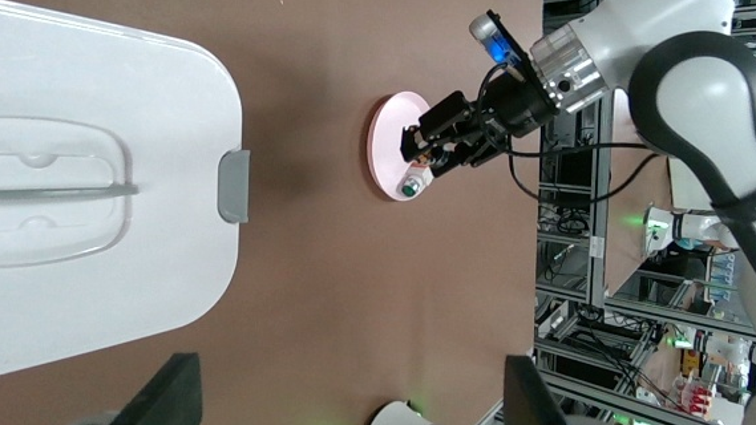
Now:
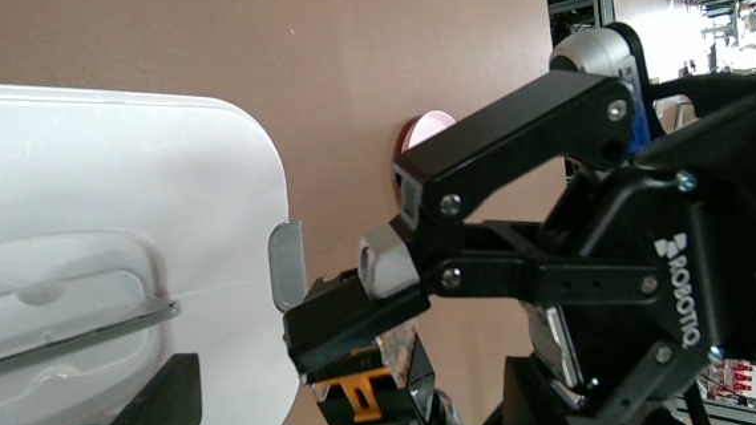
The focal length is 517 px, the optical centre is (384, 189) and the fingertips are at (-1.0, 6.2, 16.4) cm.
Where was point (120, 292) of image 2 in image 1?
[95, 173]
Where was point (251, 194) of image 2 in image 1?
[210, 121]
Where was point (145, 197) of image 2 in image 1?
[124, 107]
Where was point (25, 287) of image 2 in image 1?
[25, 153]
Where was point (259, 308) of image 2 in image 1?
[205, 211]
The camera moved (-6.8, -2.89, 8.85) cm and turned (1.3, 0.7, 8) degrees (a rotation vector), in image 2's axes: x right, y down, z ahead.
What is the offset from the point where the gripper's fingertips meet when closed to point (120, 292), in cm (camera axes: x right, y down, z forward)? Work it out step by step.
Same point in image 1: (95, 173)
Lens distortion: small
Corrected for the turn = (95, 173) rotated by (-1.3, -0.7, -8) degrees = (88, 226)
Disparity in y = 226 - 292 = -66 px
Pixels from centre = 226 - 189 = 37 px
Depth = (focal length · move down - pixels from centre · move ahead) / disparity = (517 · (-2.89) - 37 · 8.85) / (-66) = (-1494.13 - 327.45) / (-66) = -1821.58 / (-66) = 27.6 cm
Right of the camera = (x - centre x) · depth / focal length = (120 - 384) · 27.6 / 517 = -14.1 cm
Down from the camera = (y - centre y) · depth / focal length = (292 - 189) · 27.6 / 517 = 5.5 cm
From the fingertips = (right, down, depth) - fingertips = (-14.1, 5.5, 27.6) - (-1.0, 6.2, 16.4) = (-13.1, -0.7, 11.2) cm
Is that point where the fingertips would close? no
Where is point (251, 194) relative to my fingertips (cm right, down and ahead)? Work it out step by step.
Same point in image 1: (210, 121)
Lens distortion: small
Corrected for the turn = (210, 121) rotated by (-1.3, -0.7, -8) degrees = (196, 158)
Disparity in x = 196 - 251 = -55 px
Pixels from centre = 196 - 384 = -188 px
Depth = (focal length · move right - pixels from centre · move ahead) / disparity = (517 · (-6.8) - (-188) · 8.85) / (-55) = (-3515.6 - (-1663.8)) / (-55) = -1851.8 / (-55) = 33.7 cm
Right of the camera = (x - centre x) · depth / focal length = (251 - 384) · 33.7 / 517 = -8.7 cm
Down from the camera = (y - centre y) · depth / focal length = (194 - 189) · 33.7 / 517 = 0.3 cm
From the fingertips = (right, down, depth) - fingertips = (-8.7, 0.3, 33.7) - (-1.0, 6.2, 16.4) = (-7.7, -5.9, 17.3) cm
Is that point where the fingertips would close? no
